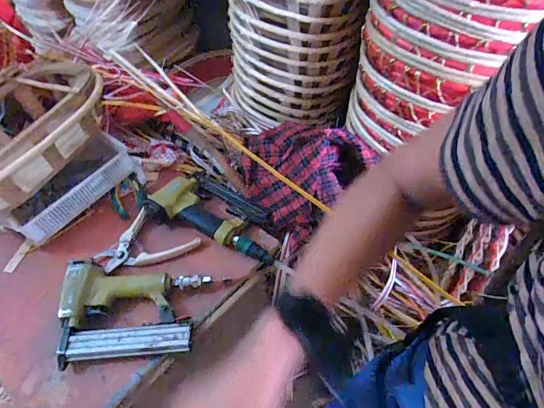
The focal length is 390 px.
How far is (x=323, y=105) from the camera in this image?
0.851 m

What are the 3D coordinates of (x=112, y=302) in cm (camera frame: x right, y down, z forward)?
(-24.8, 15.3, 60.9)

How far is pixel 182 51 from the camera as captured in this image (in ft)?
4.388

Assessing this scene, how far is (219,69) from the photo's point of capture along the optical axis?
1.379 metres

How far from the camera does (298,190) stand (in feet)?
2.260

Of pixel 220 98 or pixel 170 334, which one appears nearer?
pixel 170 334

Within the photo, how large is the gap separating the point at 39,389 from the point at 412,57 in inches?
27.91

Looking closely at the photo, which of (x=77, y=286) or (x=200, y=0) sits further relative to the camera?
(x=200, y=0)

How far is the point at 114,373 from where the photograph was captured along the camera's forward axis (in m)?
0.566

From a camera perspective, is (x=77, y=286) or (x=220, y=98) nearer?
(x=77, y=286)

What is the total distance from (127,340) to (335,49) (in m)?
0.602

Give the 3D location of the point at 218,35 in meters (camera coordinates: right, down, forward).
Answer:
(-0.195, -0.616, 1.435)

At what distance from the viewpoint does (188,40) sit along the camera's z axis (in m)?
1.331

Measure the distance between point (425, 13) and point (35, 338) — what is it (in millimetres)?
737

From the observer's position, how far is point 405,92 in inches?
23.62

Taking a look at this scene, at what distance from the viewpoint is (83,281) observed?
612 millimetres

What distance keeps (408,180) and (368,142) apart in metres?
0.405

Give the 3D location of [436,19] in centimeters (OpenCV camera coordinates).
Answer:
(21.3, -23.9, 50.7)

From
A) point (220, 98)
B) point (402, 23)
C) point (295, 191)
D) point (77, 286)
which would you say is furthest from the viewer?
point (220, 98)

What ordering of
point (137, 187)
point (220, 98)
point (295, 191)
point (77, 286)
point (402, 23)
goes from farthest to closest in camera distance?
point (220, 98) > point (137, 187) > point (295, 191) > point (77, 286) > point (402, 23)

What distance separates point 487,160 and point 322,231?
15.8 centimetres

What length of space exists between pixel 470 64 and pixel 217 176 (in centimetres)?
47.6

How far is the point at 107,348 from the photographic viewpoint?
0.562 metres
